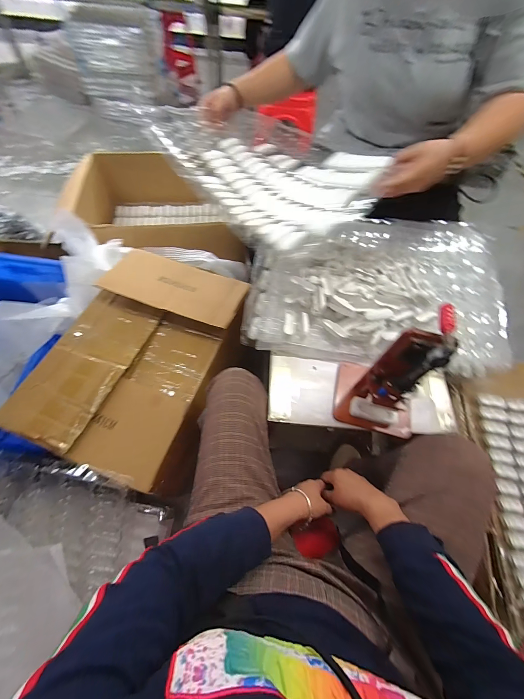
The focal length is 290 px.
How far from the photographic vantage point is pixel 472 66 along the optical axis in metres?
0.600

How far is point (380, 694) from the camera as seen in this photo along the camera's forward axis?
0.223 m

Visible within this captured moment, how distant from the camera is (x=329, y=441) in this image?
956mm

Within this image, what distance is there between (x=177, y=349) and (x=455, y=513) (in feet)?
2.194

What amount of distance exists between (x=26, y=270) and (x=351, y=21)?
123.9cm

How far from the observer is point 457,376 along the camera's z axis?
69.7 centimetres

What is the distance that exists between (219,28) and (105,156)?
1643 millimetres

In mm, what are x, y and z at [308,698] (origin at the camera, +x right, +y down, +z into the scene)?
(31, 239, 205)

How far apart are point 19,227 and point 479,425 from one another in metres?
1.747

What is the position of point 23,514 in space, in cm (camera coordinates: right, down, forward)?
(-52.2, 36.0, 62.8)

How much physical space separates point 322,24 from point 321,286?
2.221 ft

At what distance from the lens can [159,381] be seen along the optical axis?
731 millimetres

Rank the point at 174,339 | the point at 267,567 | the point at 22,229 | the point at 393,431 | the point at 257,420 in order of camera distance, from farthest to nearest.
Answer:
the point at 22,229 → the point at 174,339 → the point at 393,431 → the point at 257,420 → the point at 267,567

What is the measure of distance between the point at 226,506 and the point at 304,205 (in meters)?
0.614

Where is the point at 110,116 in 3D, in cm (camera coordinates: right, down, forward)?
(-99.7, -153.5, 183.4)

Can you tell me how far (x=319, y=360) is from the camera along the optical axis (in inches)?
26.76

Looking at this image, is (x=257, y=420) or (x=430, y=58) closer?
(x=257, y=420)

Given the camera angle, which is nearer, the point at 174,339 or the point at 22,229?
the point at 174,339

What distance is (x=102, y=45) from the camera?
158.3cm

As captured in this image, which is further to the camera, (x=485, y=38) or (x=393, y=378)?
(x=485, y=38)

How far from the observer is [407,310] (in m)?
0.691

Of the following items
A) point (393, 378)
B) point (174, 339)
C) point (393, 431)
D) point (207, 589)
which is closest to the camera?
point (207, 589)

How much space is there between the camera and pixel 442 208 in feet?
2.925
